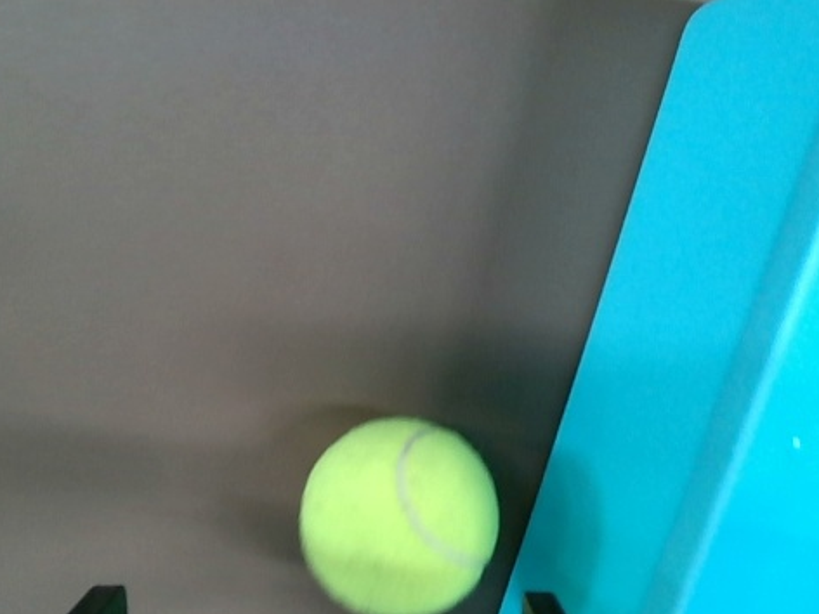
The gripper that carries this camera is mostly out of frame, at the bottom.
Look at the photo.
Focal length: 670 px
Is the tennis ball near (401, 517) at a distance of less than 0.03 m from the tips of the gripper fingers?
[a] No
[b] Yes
[a]
